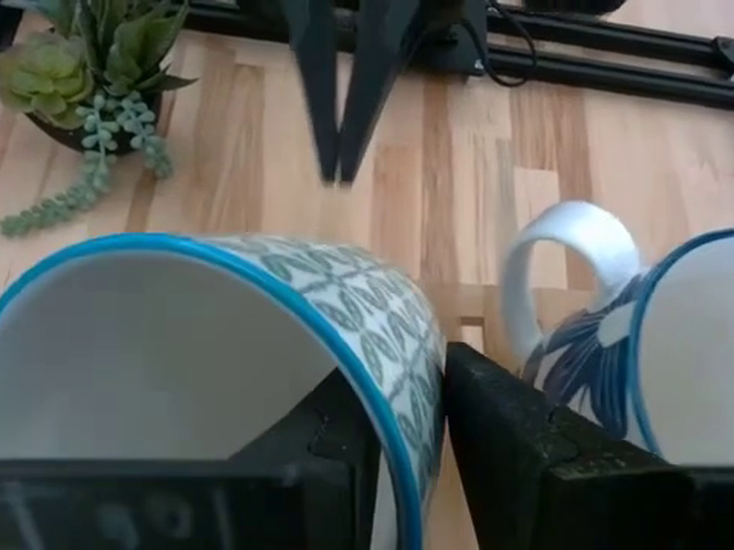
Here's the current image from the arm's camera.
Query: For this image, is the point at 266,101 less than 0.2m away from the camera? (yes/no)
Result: no
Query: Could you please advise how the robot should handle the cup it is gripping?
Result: Grip gently and avoid knocking it
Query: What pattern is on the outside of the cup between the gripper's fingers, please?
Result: Grey-green leaves in a lattice
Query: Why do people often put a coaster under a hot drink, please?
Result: It protects the table from heat marks and moisture rings.
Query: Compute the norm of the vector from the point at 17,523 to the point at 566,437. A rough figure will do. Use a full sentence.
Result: The distance separating the point at 17,523 and the point at 566,437 is roughly 0.06m.
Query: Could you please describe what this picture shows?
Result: A black gripper is holding the side of a patterned cup with a blue rim, with another mug, a small potted plant arrangement and black equipment on a striped wooden surface.
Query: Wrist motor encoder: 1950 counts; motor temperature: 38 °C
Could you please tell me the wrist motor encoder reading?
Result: 1950 counts
